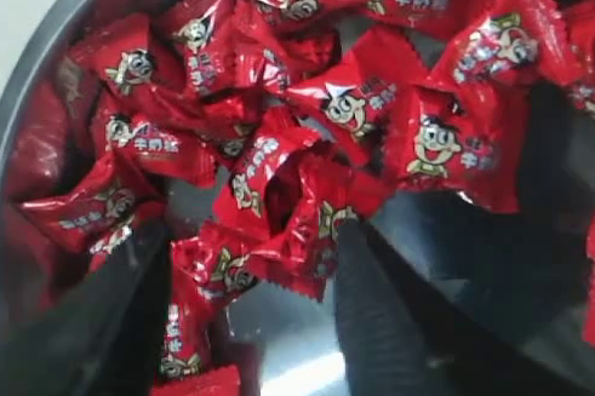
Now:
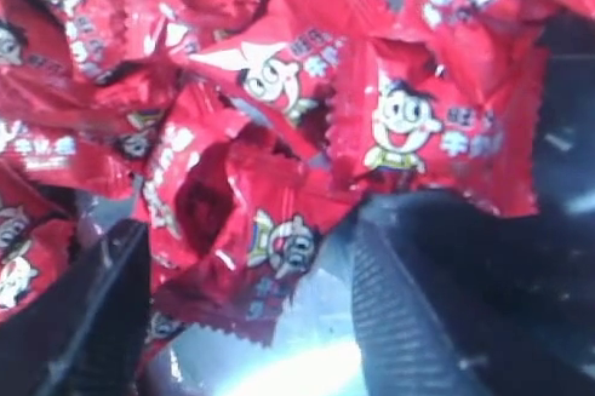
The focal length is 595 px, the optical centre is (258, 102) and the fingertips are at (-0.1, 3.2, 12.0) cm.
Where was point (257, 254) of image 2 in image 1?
[324, 230]
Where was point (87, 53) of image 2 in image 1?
[203, 80]
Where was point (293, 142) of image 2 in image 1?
[352, 153]
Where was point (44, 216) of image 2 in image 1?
[145, 197]
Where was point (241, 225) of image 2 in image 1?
[311, 210]
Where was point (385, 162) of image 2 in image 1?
[422, 170]
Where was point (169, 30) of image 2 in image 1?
[266, 68]
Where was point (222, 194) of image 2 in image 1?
[292, 188]
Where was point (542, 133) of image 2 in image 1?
[524, 159]
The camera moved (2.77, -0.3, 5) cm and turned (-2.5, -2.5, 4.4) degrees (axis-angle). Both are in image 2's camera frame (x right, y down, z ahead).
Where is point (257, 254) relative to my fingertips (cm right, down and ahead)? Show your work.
Match in image 1: (324, 230)
Lens distortion: small
With the camera's turn undone = (324, 230) rotated by (2.5, 2.5, -4.4) degrees = (358, 197)
Parallax in x = 358 - 257 = 101 px
Pixels from centre = 358 - 258 = 100 px
Depth = (focal length * move right - pixels from centre * move ahead) / parallax = (595 * 2.77 - 100 * 5) / 101 = (1648.15 - 500) / 101 = 1148.15 / 101 = 11.4 cm
Right of the camera = (x - centre x) * depth / focal length = (257 - 258) * 11.4 / 595 = 0.0 cm
Down from the camera = (y - centre y) * depth / focal length = (254 - 102) * 11.4 / 595 = 2.9 cm
Offset = (right, down, depth) - fingertips = (0.0, 2.9, 11.4) - (-0.1, 3.2, 12.0) = (0.1, -0.3, -0.6) cm
Between the fingers? yes
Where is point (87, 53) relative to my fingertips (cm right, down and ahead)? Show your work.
Match in image 1: (203, 80)
Lens distortion: small
With the camera's turn undone = (203, 80) rotated by (2.5, 2.5, -4.4) degrees = (226, 57)
Parallax in x = 226 - 87 = 139 px
Pixels from centre = 226 - 258 = -32 px
Depth = (focal length * move right - pixels from centre * move ahead) / parallax = (595 * 2.77 - (-32) * 5) / 139 = (1648.15 - (-160)) / 139 = 1808.15 / 139 = 13.0 cm
Right of the camera = (x - centre x) * depth / focal length = (87 - 258) * 13.0 / 595 = -3.7 cm
Down from the camera = (y - centre y) * depth / focal length = (53 - 102) * 13.0 / 595 = -1.1 cm
Offset = (right, down, depth) - fingertips = (-3.7, -1.1, 13.0) - (-0.1, 3.2, 12.0) = (-3.6, -4.3, 1.0) cm
Between the fingers? no
